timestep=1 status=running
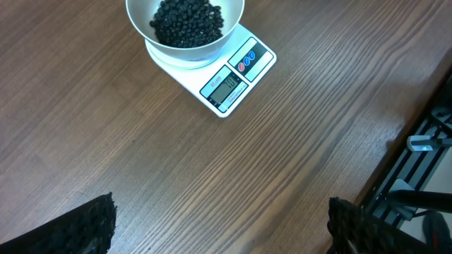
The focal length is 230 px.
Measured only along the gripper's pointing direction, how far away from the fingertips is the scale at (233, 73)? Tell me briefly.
Close to 31.7 cm.
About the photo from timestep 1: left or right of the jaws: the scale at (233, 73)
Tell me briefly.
Right, as far as I can tell.
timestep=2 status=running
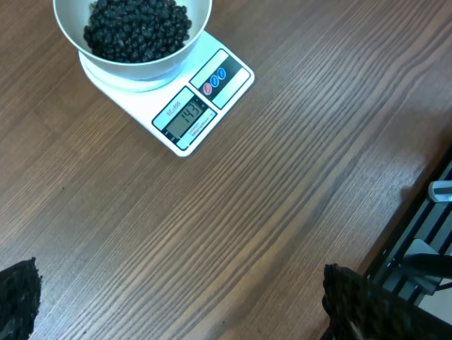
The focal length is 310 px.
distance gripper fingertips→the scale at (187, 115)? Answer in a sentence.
Distance is 30.8 cm.
